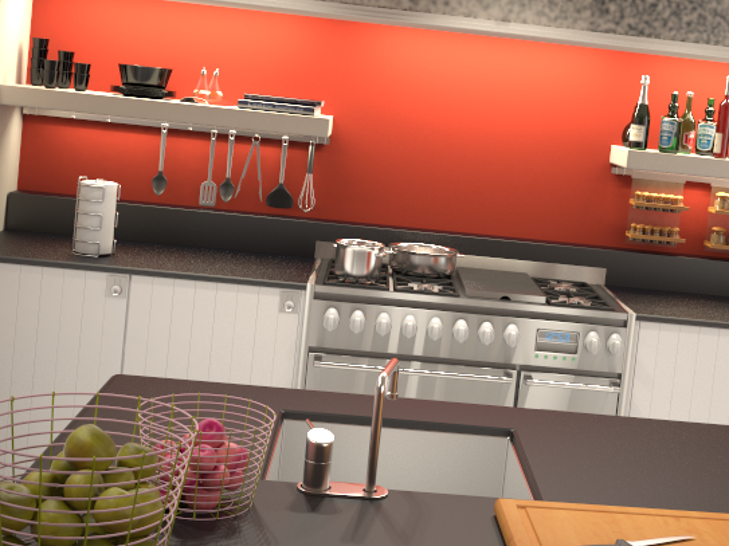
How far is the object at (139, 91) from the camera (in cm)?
519.4
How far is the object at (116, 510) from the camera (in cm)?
175.9
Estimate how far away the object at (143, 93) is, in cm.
519.4
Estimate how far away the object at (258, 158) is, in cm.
537.0
